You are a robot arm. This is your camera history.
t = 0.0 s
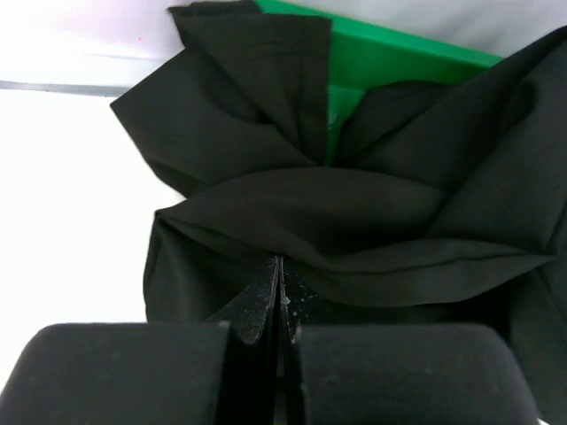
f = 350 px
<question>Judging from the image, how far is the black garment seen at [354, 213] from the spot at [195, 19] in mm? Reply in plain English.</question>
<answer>~133 millimeters</answer>
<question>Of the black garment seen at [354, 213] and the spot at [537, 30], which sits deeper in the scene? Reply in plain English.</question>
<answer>I'd go with the spot at [537, 30].</answer>
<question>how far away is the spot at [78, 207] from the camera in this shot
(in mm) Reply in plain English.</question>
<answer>About 212 millimeters.</answer>
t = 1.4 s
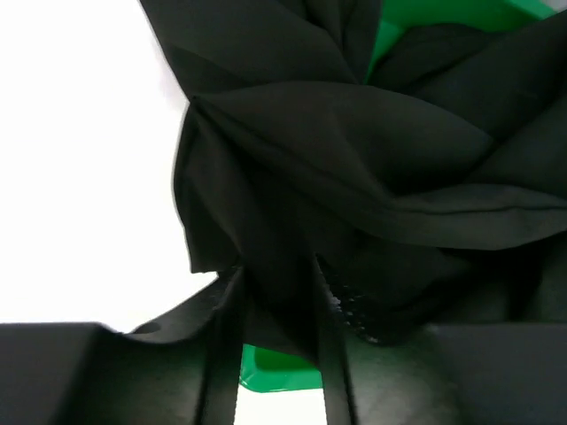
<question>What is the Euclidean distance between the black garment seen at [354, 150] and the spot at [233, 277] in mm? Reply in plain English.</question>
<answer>It's about 71 millimeters.</answer>
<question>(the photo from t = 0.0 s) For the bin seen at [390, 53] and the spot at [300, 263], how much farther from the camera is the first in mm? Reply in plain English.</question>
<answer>Around 81 millimeters, I think.</answer>
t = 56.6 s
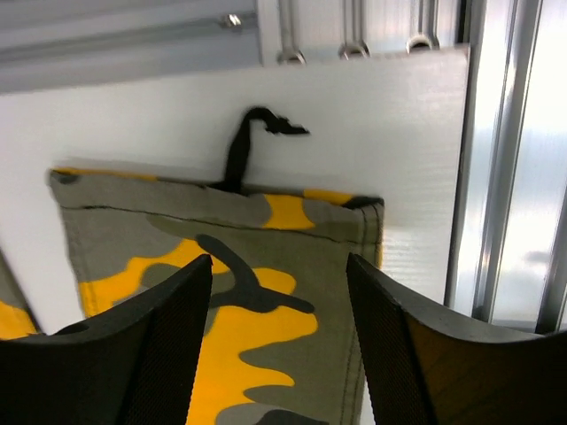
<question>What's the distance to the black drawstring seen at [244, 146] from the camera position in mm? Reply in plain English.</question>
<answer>168 millimeters or so.</answer>
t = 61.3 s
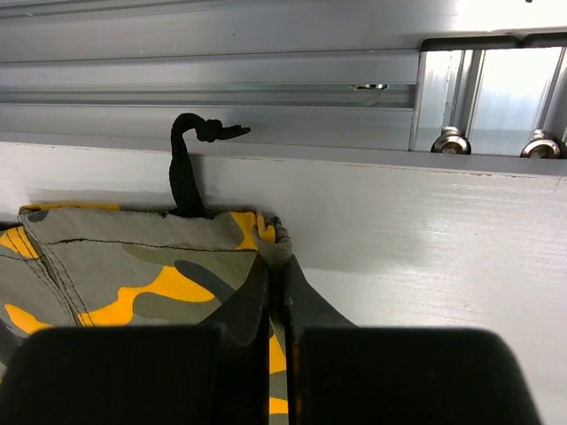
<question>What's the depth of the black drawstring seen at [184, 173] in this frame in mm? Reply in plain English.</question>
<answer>The depth is 141 millimeters.</answer>
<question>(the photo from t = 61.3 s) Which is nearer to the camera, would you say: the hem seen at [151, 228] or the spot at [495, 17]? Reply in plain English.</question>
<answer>The spot at [495, 17] is closer to the camera.</answer>
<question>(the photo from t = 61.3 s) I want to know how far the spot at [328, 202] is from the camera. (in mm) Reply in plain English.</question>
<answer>133 millimeters.</answer>
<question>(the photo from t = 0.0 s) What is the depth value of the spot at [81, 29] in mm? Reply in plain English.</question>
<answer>197 millimeters.</answer>
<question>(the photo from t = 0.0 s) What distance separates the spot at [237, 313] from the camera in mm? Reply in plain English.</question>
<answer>85 millimeters or so.</answer>
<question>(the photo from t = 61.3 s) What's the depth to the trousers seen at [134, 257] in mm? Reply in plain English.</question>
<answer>That's 173 millimeters.</answer>
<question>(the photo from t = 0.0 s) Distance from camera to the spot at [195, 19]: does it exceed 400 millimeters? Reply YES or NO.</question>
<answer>NO</answer>
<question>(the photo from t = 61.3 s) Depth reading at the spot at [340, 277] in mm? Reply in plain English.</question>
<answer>146 millimeters, roughly.</answer>
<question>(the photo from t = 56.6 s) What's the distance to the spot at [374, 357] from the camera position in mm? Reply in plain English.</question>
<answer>It's 104 millimeters away.</answer>
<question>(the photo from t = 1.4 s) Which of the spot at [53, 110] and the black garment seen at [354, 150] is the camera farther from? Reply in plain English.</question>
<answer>Farther: the spot at [53, 110]</answer>
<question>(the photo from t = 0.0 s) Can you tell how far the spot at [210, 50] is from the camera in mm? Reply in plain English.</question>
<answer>Approximately 184 millimeters.</answer>
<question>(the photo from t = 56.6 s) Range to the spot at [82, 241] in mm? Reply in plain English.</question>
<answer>The depth is 208 millimeters.</answer>
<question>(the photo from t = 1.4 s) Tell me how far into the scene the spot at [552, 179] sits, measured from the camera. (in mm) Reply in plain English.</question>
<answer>The spot at [552, 179] sits about 148 millimeters away.</answer>
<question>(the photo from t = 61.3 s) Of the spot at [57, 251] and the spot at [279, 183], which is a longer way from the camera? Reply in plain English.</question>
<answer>Farther: the spot at [57, 251]</answer>
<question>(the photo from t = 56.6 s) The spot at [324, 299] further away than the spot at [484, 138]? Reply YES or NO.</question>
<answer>YES</answer>
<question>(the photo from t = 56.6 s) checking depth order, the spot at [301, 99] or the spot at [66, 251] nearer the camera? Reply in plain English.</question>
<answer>I'd say the spot at [301, 99].</answer>
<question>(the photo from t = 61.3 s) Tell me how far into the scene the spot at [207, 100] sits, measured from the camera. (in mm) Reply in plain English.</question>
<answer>That's 147 millimeters.</answer>
